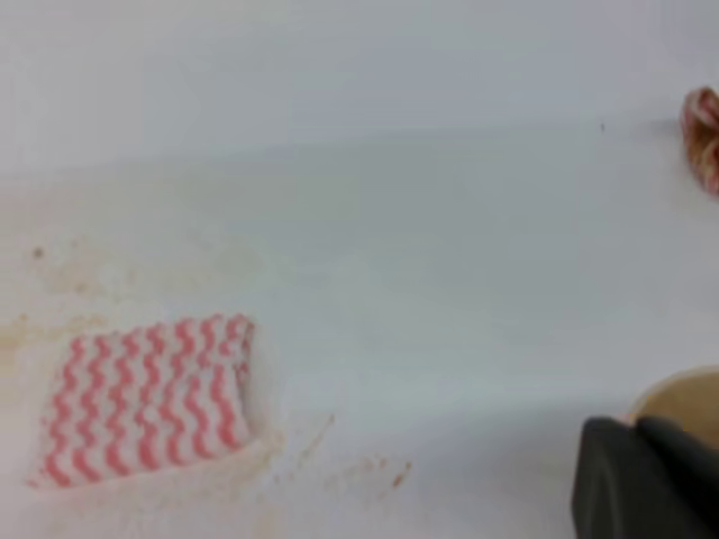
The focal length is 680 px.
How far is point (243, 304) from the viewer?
39.8 cm

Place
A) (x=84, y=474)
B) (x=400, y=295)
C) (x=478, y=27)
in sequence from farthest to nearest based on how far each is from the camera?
(x=478, y=27) > (x=400, y=295) > (x=84, y=474)

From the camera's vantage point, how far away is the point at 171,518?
28.3 centimetres

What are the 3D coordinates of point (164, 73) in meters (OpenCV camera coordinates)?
(-0.137, -0.162, 0.515)

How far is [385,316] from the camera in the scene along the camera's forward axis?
15.00 inches

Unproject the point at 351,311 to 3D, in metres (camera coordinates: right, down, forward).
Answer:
(0.002, 0.013, 0.387)

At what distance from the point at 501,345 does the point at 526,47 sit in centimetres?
28.6

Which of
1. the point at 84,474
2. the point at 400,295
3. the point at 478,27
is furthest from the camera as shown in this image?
the point at 478,27

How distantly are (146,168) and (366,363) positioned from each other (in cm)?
28.7

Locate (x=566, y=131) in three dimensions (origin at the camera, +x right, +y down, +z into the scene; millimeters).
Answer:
(175, -126, 550)

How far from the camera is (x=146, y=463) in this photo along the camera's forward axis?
0.297 m

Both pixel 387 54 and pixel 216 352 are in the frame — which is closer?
pixel 216 352

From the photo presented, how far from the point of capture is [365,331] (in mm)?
371

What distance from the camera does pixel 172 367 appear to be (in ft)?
1.153

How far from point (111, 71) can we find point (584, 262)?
14.26 inches

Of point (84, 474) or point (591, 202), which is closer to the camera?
point (84, 474)

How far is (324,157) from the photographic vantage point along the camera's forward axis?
0.542m

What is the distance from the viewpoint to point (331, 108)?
1.793 ft

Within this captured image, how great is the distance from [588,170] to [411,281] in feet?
0.605

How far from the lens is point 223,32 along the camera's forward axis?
0.502 meters

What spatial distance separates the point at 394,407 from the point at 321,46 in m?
0.308

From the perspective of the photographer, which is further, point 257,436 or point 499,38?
point 499,38

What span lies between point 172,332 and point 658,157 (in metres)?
0.371
